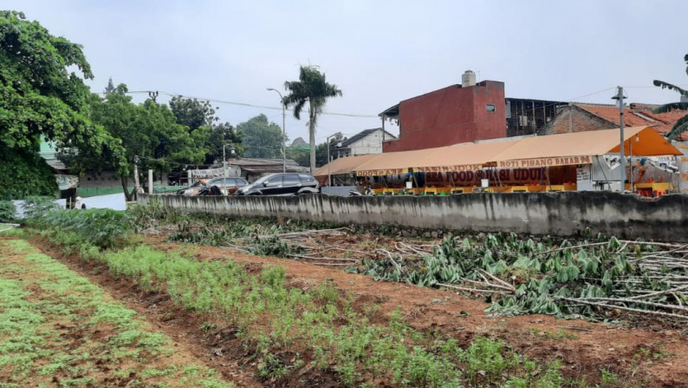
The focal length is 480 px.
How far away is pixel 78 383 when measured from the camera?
3.89m

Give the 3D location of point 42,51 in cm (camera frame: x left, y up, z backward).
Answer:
(1243, 586, -1995)

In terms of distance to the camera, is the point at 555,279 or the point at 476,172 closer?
the point at 555,279

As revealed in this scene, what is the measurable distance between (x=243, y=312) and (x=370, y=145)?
4900 centimetres

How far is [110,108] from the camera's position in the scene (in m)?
32.2

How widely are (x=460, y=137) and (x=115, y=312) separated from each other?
89.8ft

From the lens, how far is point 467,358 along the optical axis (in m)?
3.90

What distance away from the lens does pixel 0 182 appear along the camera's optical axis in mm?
19891

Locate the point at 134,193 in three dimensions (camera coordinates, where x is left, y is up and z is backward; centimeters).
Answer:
(1485, 6, -3431)

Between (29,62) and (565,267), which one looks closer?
(565,267)

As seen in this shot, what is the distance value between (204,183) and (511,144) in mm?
17315

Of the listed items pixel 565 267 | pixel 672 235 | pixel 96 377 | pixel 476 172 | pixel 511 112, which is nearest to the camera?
pixel 96 377

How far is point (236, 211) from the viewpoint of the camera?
59.6 ft

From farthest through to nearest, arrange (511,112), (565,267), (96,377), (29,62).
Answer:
(511,112) > (29,62) > (565,267) > (96,377)

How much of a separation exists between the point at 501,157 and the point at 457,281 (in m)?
15.2

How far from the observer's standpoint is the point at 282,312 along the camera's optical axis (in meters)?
5.58

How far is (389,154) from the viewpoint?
3044 cm

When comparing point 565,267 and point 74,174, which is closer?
point 565,267

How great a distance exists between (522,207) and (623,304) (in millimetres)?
4701

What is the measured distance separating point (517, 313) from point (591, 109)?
25.9 metres

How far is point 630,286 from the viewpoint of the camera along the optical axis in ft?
18.6

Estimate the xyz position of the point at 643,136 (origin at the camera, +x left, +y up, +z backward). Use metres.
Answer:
(-11.08, 2.12, -17.89)

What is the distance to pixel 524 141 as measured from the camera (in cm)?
2167
